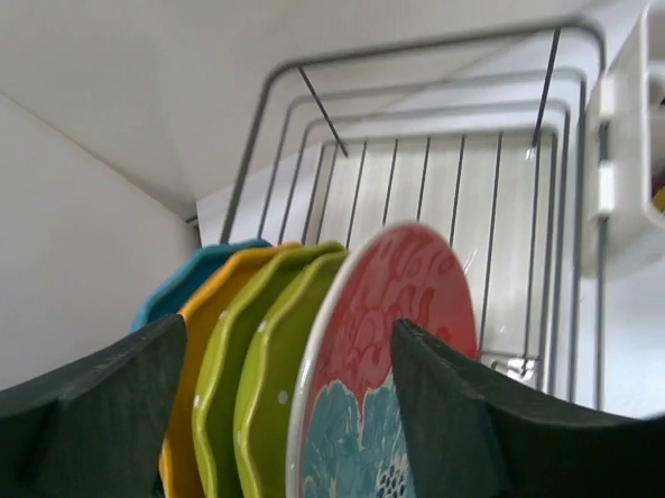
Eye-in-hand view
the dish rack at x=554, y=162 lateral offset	21 centimetres to the right
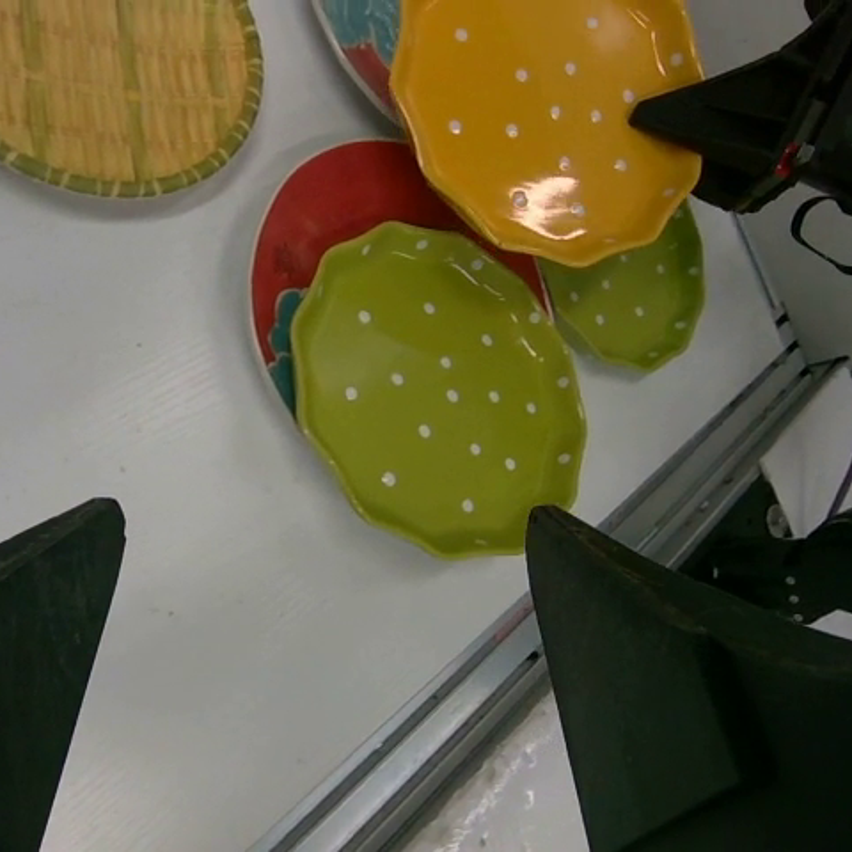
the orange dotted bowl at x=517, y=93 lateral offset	10 centimetres to the right
